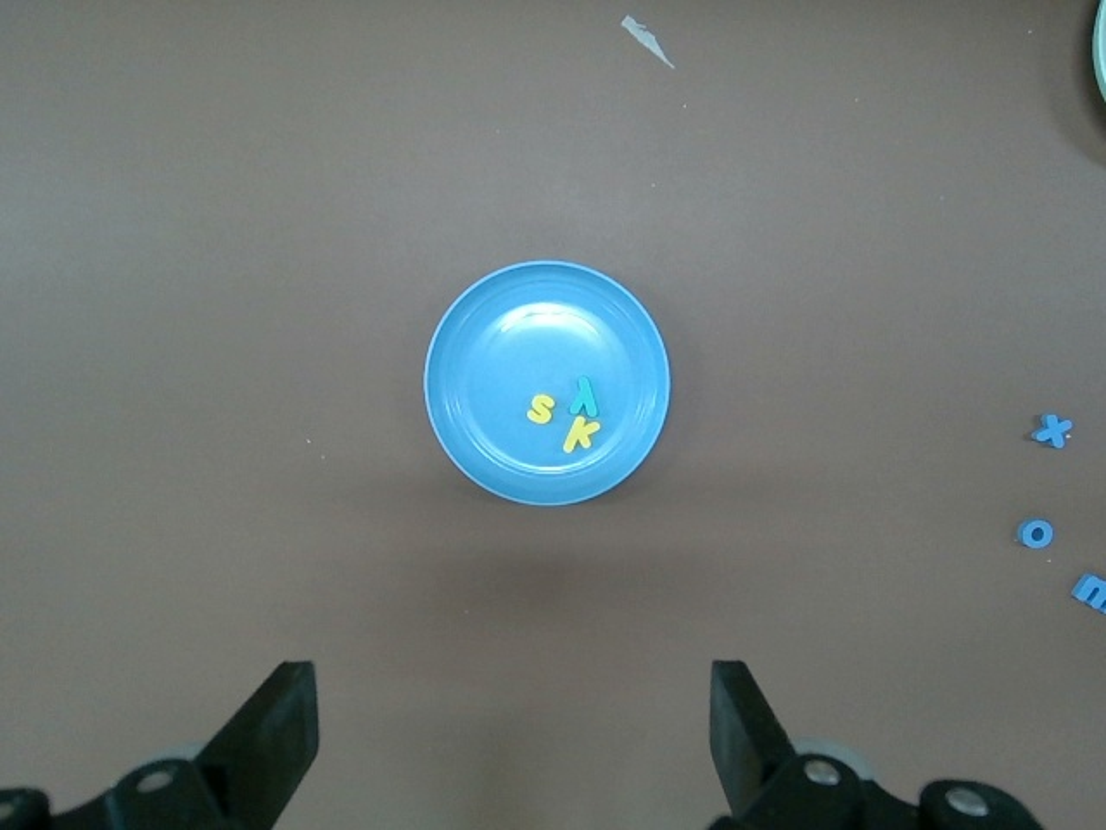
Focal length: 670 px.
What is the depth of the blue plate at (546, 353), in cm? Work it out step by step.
Physical size ≈ 19.7 cm
Opposite edges: (424, 383), (669, 383)
Size in the image = 669 − 424 = 245 px
Depth = focal length × physical size ÷ size in the image = 670 × 19.7 ÷ 245 = 53.9 cm
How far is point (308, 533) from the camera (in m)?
0.58
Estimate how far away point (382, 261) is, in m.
0.55
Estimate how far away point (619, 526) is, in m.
0.58
